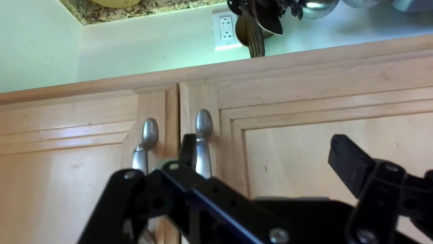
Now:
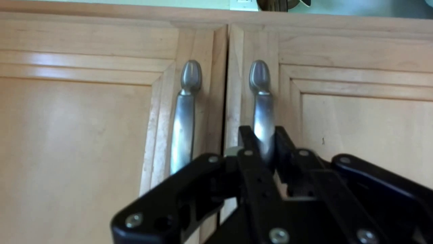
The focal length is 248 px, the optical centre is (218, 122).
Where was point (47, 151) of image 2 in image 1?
[47, 208]
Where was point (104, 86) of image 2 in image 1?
[87, 149]
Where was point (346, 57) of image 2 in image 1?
[275, 94]
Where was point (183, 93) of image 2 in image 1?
[138, 149]
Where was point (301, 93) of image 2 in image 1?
[242, 130]
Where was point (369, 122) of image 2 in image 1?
[304, 146]
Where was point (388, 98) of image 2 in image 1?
[320, 122]
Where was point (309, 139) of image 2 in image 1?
[253, 169]
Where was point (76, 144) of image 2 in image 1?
[68, 200]
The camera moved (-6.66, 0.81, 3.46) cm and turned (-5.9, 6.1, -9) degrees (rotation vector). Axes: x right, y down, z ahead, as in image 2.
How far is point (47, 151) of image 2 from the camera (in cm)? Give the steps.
Match in image 1: (47, 208)
Lens distortion: small
Without the rotation = (47, 208) rotated by (5.9, -6.1, 9) degrees = (0, 155)
Disparity in x = 0 − 47 = -47 px
Pixels from centre = 0 − 218 = -218 px
Depth = (focal length × move right − pixels from centre × move ahead) / disparity = (248 × (-6.66) − (-218) × 3.46) / (-47) = (-1651.68 − (-754.28)) / (-47) = -897.4 / (-47) = 19.1 cm
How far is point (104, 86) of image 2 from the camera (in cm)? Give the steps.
Match in image 1: (87, 149)
Lens distortion: small
Without the rotation = (87, 149) rotated by (5.9, -6.1, 9) degrees = (51, 100)
Disparity in x = 51 − 104 = -53 px
Pixels from centre = 51 − 218 = -167 px
Depth = (focal length × move right − pixels from centre × move ahead) / disparity = (248 × (-6.66) − (-167) × 3.46) / (-53) = (-1651.68 − (-577.82)) / (-53) = -1073.86 / (-53) = 20.3 cm
